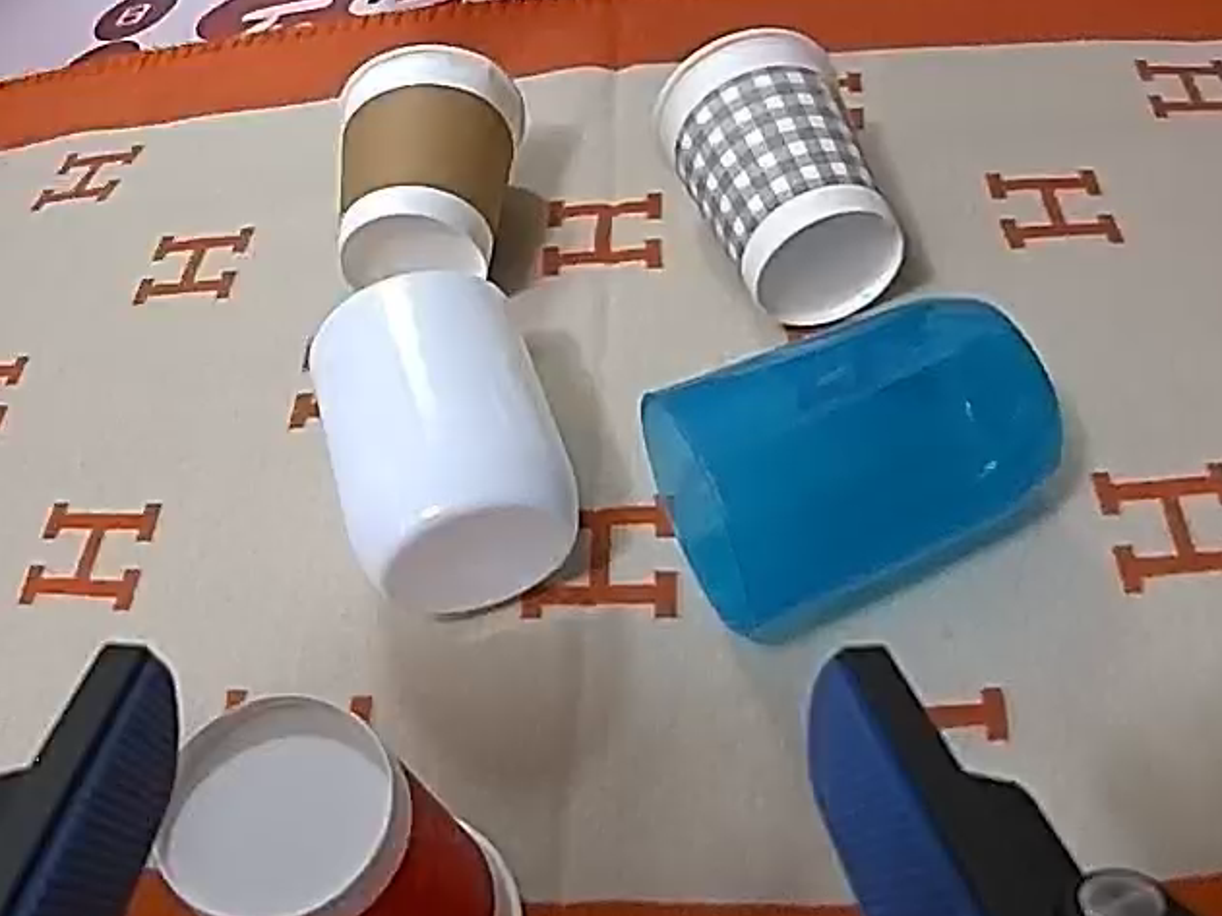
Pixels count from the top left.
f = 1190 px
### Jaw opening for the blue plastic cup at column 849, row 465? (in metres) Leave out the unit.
0.072

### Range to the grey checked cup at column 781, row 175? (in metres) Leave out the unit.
0.366

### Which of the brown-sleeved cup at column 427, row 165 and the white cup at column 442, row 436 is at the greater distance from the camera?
brown-sleeved cup

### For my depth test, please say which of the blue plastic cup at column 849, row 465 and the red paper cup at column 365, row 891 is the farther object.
blue plastic cup

